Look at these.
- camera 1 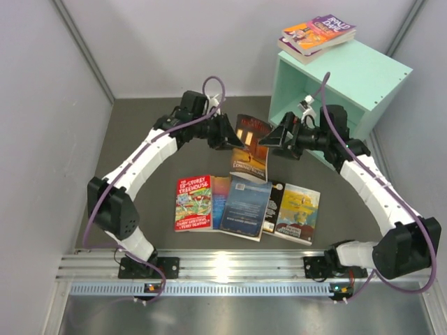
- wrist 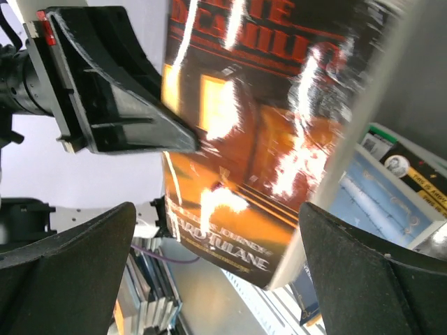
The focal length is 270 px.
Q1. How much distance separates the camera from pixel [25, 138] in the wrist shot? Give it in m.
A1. 0.680 m

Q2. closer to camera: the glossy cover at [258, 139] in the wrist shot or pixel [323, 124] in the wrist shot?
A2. Pixel [323, 124] in the wrist shot

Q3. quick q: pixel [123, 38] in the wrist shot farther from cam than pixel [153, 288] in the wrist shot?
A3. Nope

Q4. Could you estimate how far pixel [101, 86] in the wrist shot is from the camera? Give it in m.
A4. 0.195 m

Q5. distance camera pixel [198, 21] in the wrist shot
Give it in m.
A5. 0.148 m

